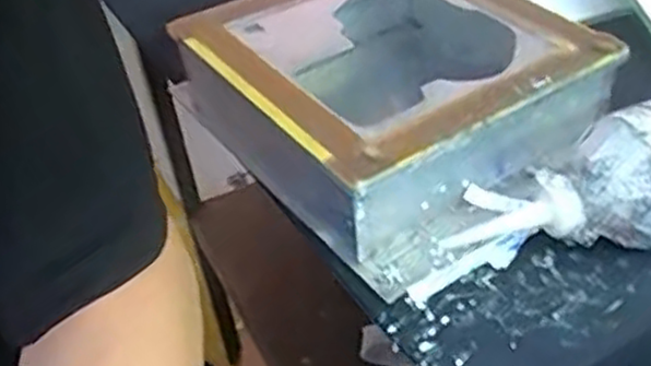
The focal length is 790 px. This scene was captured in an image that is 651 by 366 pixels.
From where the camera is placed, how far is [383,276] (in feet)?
1.321

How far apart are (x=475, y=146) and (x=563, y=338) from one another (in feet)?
0.357

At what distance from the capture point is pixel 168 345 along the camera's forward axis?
32.8 cm

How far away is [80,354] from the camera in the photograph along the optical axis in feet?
1.008

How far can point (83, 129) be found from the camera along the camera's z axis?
320 millimetres

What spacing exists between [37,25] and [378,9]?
14.01 inches

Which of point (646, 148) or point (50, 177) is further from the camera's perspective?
point (646, 148)

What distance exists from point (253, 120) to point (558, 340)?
0.205m

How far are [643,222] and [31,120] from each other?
280mm

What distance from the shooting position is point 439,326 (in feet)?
1.248

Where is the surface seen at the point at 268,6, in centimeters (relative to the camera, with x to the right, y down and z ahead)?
(-3.8, -11.8, 52.7)

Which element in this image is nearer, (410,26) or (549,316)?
(549,316)

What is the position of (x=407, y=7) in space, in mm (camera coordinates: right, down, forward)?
(63, -134, 592)

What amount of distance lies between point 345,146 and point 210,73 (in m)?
0.125

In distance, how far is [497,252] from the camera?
41.6 cm

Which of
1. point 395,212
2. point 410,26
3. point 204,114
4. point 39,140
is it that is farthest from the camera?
point 410,26

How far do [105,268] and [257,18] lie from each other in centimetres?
23.8

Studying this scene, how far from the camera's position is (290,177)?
445mm

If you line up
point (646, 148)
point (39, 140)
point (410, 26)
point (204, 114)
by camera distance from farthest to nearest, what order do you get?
point (410, 26) > point (204, 114) > point (646, 148) > point (39, 140)

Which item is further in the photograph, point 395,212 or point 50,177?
point 395,212

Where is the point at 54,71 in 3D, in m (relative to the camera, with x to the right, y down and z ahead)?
(-0.101, -0.042, 0.303)

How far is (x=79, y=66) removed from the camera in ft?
1.034

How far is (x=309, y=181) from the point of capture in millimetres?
427
